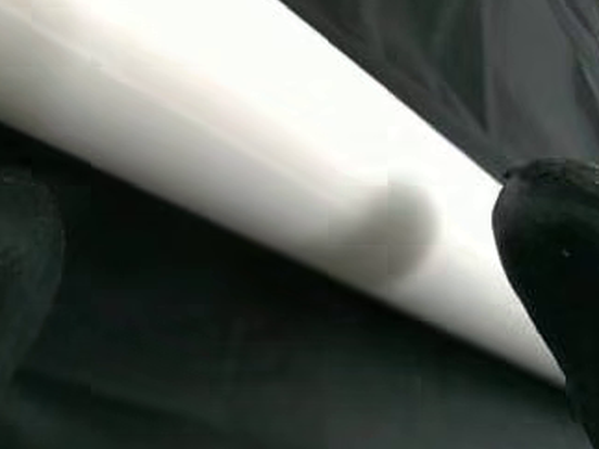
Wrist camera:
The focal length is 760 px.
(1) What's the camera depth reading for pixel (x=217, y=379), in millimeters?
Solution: 113 mm
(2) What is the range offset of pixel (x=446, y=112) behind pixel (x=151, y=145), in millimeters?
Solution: 103 mm
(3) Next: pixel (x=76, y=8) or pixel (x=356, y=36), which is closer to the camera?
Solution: pixel (x=76, y=8)
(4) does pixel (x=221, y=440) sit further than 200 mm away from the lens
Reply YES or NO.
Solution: NO
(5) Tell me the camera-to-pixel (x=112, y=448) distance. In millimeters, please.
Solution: 96 mm
